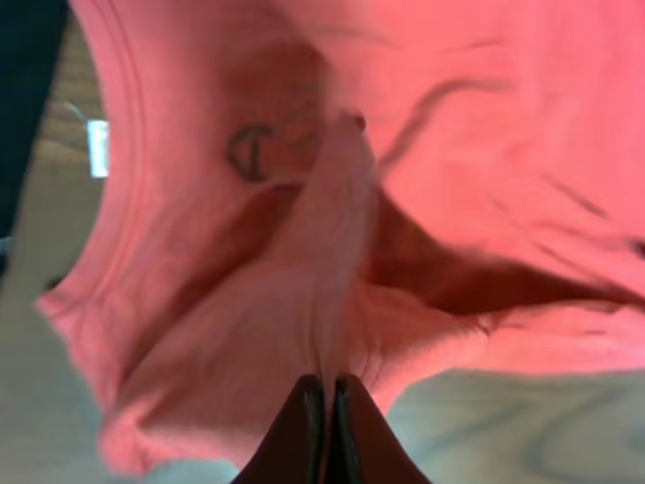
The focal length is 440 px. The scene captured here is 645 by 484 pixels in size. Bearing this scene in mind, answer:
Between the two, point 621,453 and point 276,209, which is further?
point 621,453

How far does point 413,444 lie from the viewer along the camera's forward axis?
0.31 meters

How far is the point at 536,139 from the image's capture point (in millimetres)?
301

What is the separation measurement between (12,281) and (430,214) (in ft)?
0.85

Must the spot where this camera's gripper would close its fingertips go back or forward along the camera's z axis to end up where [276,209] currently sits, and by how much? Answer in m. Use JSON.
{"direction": "forward", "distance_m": 0.177}

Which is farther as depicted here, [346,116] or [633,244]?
[633,244]

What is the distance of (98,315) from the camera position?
0.26m

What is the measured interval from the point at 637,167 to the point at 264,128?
0.889ft

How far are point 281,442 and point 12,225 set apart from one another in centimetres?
25.7

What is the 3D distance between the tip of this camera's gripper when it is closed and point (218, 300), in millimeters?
177

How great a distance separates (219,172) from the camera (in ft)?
0.89

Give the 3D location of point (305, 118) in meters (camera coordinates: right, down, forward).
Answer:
(-0.011, -0.078, 0.278)

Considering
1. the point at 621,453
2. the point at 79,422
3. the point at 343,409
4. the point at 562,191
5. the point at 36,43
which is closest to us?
the point at 343,409

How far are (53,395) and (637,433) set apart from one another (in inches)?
16.71

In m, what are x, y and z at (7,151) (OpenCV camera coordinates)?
(-0.178, -0.051, 0.247)

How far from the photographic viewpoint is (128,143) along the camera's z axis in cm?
26.1

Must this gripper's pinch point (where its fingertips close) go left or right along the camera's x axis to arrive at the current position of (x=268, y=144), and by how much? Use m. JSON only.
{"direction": "left", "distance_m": 0.035}

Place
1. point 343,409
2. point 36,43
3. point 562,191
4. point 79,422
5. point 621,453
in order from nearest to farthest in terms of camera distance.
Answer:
point 343,409, point 36,43, point 79,422, point 562,191, point 621,453

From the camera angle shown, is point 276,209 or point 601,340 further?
point 601,340

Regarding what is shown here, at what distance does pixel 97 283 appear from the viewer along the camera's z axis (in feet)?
0.86

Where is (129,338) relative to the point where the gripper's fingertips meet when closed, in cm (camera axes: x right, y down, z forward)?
(-11.7, 2.4, 16.9)

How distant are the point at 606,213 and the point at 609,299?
64 millimetres

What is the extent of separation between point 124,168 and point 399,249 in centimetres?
17.9

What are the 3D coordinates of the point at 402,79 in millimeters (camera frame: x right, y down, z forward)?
(52, -106, 285)

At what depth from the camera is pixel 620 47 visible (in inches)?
11.67

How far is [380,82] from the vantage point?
0.928ft

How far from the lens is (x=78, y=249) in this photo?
0.26 metres
